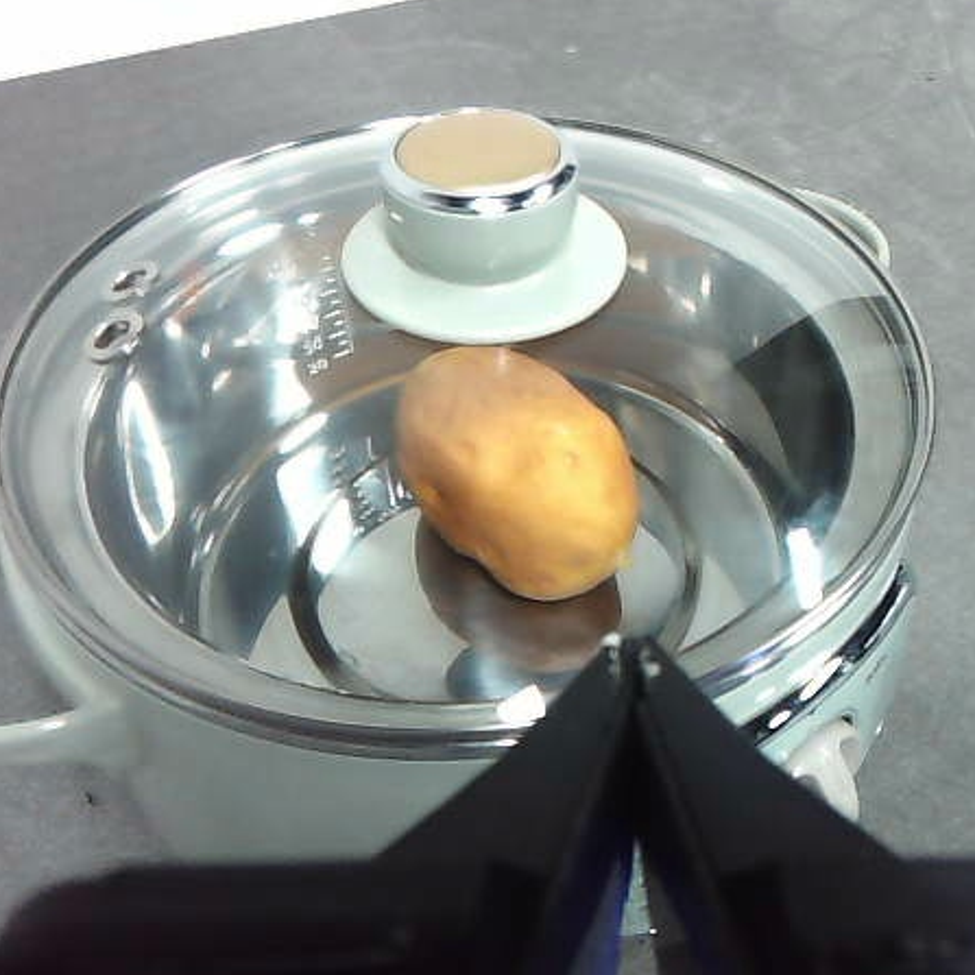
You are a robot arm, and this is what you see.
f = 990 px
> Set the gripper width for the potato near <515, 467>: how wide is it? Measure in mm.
88 millimetres
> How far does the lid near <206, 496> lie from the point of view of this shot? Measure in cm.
30 centimetres
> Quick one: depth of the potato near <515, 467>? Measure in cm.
29 centimetres
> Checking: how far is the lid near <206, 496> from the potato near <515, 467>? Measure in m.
0.10 metres
